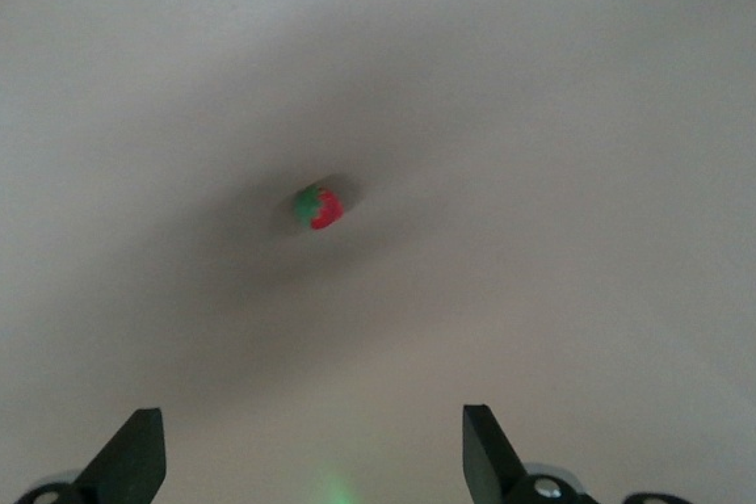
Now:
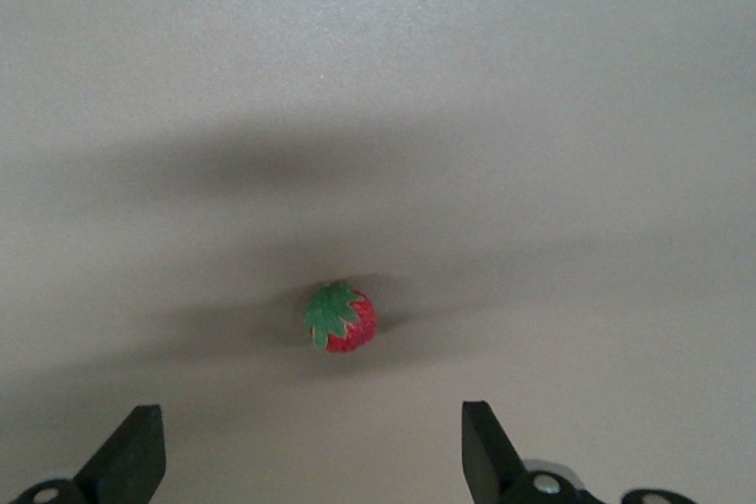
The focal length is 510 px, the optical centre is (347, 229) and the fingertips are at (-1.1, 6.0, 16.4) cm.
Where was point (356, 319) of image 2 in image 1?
[323, 205]
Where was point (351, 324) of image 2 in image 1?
[322, 208]
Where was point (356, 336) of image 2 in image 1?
[328, 216]
